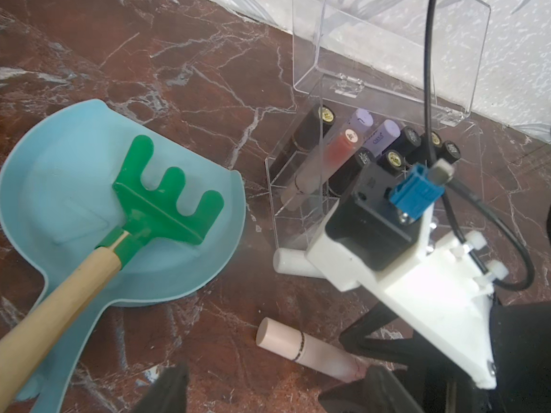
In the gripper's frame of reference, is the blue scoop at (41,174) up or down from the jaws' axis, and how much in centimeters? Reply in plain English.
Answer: In the end effector frame, the vertical misalignment between the approach axis and the blue scoop at (41,174) is 0.8 cm up.
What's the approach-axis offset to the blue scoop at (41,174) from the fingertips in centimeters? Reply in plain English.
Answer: Counting only the direction the gripper points, the blue scoop at (41,174) is ahead of the jaw tips by 13.2 cm.
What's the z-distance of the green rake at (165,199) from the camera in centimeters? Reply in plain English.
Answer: The range from the camera to the green rake at (165,199) is 22.0 cm.
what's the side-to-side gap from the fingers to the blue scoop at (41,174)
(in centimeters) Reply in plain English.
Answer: Compared with the fingertips, the blue scoop at (41,174) sits off to the side by 15.2 cm left.
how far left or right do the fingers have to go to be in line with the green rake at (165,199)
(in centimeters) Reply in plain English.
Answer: To be in line with the green rake at (165,199), the fingertips should slide 7.4 cm left.
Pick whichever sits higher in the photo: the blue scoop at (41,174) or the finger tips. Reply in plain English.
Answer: The blue scoop at (41,174) is higher in the photo.
